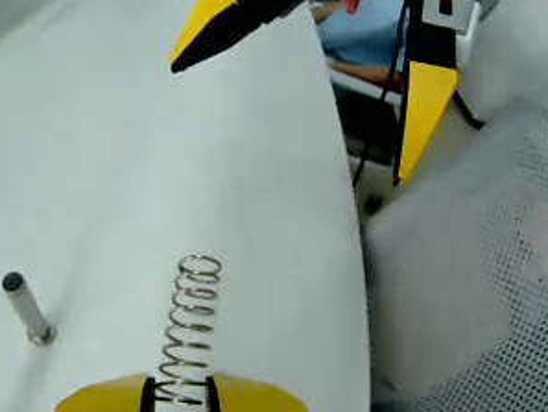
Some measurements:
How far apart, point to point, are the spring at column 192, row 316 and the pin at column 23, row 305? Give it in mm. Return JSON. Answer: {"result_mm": 99}
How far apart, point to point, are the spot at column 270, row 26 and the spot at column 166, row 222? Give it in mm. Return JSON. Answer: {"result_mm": 419}
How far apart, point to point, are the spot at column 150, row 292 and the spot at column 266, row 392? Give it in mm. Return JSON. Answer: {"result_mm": 142}
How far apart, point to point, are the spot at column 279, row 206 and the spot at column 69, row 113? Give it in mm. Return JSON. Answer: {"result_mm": 205}
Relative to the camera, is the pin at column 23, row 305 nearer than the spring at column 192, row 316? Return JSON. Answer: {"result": true}
